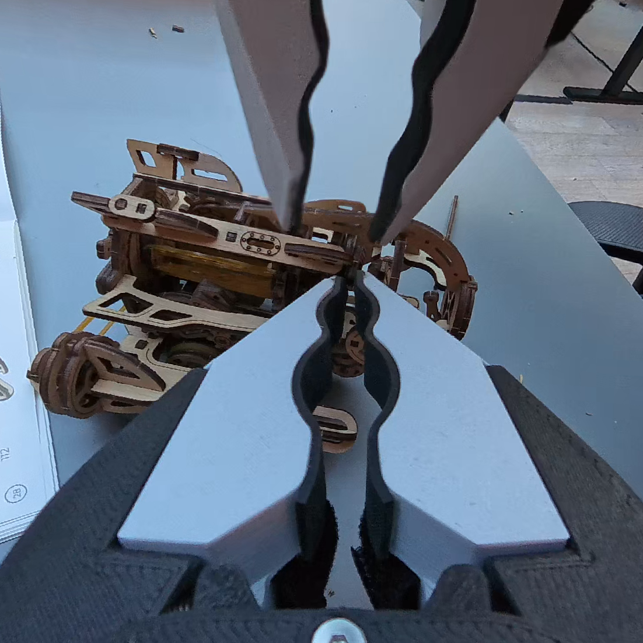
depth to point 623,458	222 millimetres.
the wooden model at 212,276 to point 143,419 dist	90 millimetres.
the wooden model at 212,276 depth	170 millimetres.
